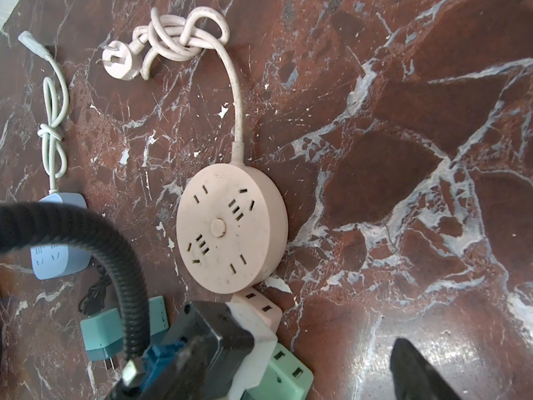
Q1. how far left or right do the fingers have to go to be in line with the round power strip at pixel (231, 226)
A1. Left by 0.049 metres

Q2. What's the forward offset of the round power strip at pixel (231, 226) from the fingertips along the tool axis?
A2. About 0.130 metres

